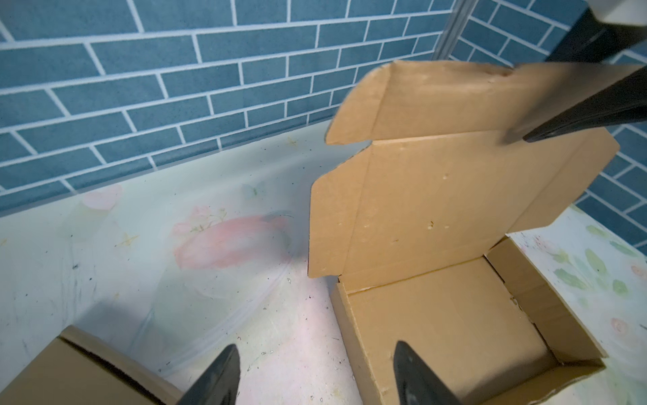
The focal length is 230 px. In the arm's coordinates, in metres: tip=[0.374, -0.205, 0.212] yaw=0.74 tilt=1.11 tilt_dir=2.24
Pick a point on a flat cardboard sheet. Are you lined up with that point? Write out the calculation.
Flat cardboard sheet: pixel (69, 372)
Where the gripper would land, going straight down: (289, 386)
Error right in the picture ≈ -0.196 m
Error up in the picture ≈ 0.008 m
Picture right, in the arm's axes = (cos(yaw), sin(yaw)) = (cos(0.74), sin(0.74)) = (0.738, 0.674)
Picture up, in the arm's axes = (-sin(yaw), cos(yaw)) = (-0.674, 0.738)
Move = error right · picture right + error up · picture up = -0.196 · (0.738, 0.674) + 0.008 · (-0.674, 0.738) = (-0.150, -0.126) m
New position = tip + move = (0.374, -0.205) + (-0.150, -0.126) = (0.224, -0.331) m
Length of the move = √((-0.150)² + (-0.126)²) = 0.196 m
Lined up (within 0.02 m)? 0.196 ≥ 0.02, so no
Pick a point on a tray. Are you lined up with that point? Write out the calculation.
Tray: pixel (449, 316)
Where the gripper would land, going straight down: (289, 386)
Error right in the picture ≈ 0.222 m
Error up in the picture ≈ 0.074 m
Picture right, in the arm's axes = (cos(yaw), sin(yaw)) = (cos(0.74), sin(0.74)) = (0.738, 0.674)
Picture up, in the arm's axes = (-sin(yaw), cos(yaw)) = (-0.674, 0.738)
Move = error right · picture right + error up · picture up = 0.222 · (0.738, 0.674) + 0.074 · (-0.674, 0.738) = (0.114, 0.204) m
New position = tip + move = (0.374, -0.205) + (0.114, 0.204) = (0.488, -0.001) m
Length of the move = √(0.114² + 0.204²) = 0.234 m
Lined up (within 0.02 m)? 0.234 ≥ 0.02, so no
